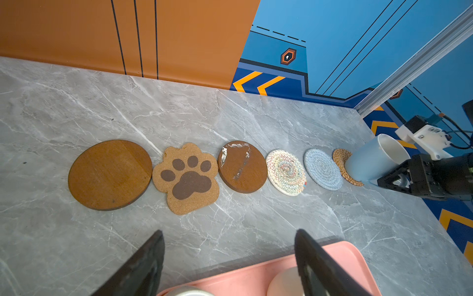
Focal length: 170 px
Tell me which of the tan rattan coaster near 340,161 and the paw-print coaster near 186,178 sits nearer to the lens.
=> The paw-print coaster.
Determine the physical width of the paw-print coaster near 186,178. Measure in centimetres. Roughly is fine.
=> 11 cm.
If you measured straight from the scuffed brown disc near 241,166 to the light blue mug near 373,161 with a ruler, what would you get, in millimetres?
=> 302 mm.
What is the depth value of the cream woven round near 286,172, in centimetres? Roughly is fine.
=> 37 cm.
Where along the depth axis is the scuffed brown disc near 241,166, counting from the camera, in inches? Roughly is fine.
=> 13 in.
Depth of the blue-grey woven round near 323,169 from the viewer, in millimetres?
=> 418 mm.
